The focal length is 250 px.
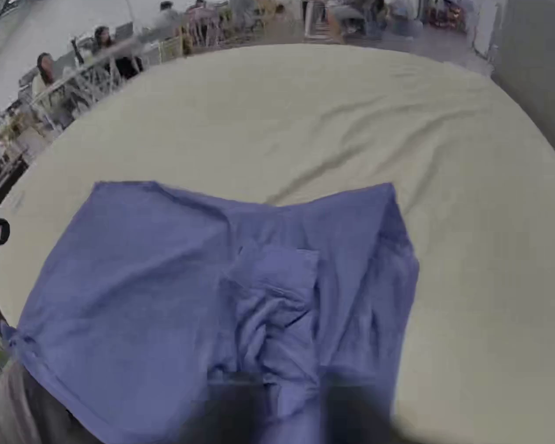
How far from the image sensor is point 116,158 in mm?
536

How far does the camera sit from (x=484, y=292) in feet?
0.714

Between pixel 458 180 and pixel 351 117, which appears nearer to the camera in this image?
pixel 458 180

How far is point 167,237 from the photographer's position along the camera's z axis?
232 mm

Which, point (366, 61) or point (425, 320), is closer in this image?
point (425, 320)

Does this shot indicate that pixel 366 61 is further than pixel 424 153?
Yes

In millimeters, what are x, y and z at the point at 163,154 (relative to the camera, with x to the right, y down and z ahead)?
(-241, -149, 490)

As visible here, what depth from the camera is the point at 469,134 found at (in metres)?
0.429

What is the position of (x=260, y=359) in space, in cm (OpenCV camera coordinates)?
(-1.2, 8.9, 14.5)

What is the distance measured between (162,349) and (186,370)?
0.025 m

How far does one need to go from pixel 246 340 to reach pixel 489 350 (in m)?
0.257

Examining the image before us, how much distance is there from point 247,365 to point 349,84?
71.0 cm

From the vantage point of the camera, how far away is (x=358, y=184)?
348 millimetres

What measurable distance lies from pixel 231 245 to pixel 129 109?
89.5 centimetres

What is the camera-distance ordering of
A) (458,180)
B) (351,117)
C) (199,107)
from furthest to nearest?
(199,107), (351,117), (458,180)

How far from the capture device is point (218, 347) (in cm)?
15.2

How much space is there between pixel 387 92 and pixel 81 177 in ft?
2.714

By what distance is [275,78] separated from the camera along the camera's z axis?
70.5cm

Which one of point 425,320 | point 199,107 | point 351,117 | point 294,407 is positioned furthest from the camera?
point 199,107

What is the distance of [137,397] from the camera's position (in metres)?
0.187

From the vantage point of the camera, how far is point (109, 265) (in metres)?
0.218

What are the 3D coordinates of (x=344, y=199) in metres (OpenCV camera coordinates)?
(0.089, -0.031, 0.324)

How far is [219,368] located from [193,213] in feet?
0.555
